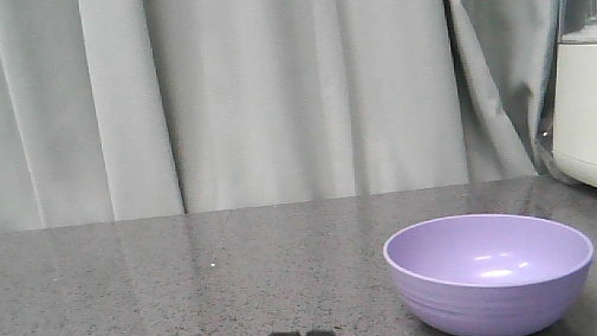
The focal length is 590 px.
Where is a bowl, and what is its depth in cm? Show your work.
Pixel: (465, 297)
Opposite edges: (393, 277), (585, 277)
Apparent size = 585 - 393 = 192 px
Actual size ≈ 11.5 cm
Distance = focal length · actual size / apparent size = 590 · 11.5 / 192 = 35.3 cm
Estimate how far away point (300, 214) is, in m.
0.720
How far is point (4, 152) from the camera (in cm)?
77.7
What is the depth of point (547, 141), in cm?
75.1
